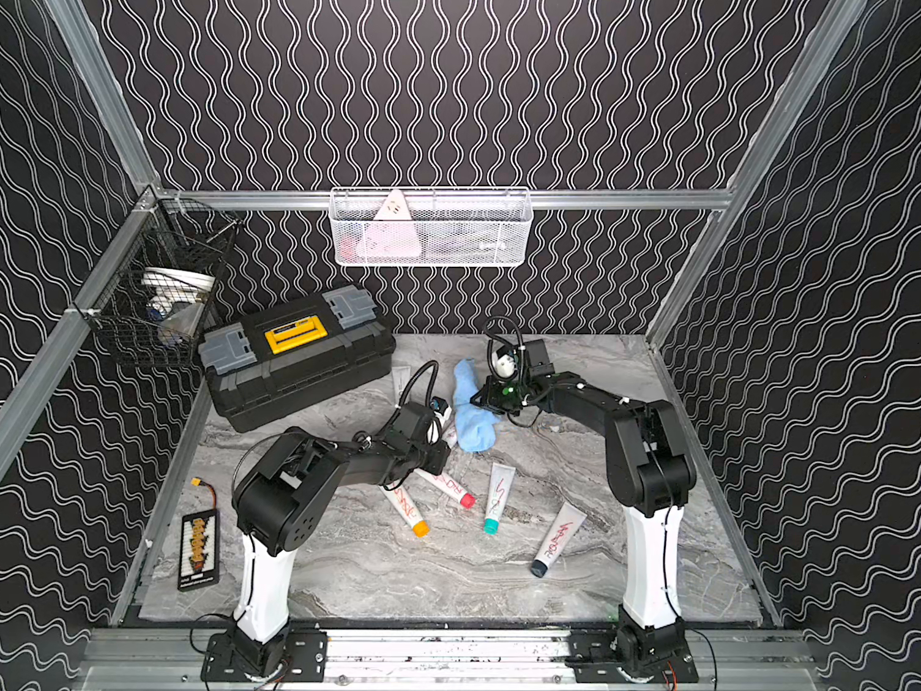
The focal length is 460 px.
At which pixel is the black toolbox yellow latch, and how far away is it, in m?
(291, 359), 0.963 m
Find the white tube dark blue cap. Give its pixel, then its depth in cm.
(570, 517), 91.0 cm
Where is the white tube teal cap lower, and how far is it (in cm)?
(502, 475), 96.2 cm
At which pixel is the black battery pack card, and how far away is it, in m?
(200, 568), 0.839 m
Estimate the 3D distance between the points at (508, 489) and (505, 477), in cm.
2.9
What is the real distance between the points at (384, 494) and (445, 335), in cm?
49.6
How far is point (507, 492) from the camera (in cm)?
93.5
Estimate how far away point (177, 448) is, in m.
1.07
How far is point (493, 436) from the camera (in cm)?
99.4
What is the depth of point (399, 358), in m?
1.18
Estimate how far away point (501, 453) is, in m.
1.01
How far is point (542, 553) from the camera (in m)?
0.84
